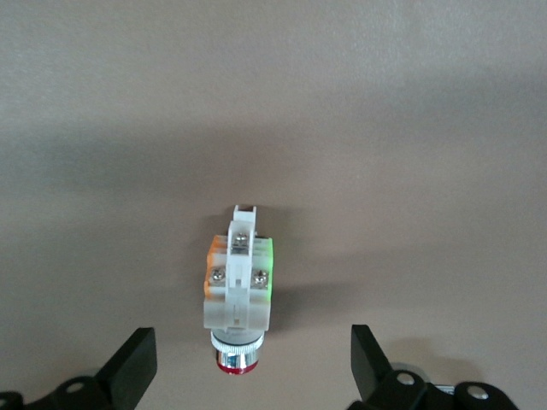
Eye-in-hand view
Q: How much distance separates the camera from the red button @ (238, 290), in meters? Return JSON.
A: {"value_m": 0.146}
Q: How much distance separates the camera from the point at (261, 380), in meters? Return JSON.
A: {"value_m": 0.206}
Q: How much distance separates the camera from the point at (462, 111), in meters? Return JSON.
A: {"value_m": 0.156}
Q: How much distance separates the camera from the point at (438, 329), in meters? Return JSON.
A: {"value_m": 0.198}
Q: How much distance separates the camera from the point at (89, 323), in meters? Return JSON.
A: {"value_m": 0.187}
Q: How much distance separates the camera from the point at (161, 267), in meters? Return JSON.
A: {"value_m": 0.178}
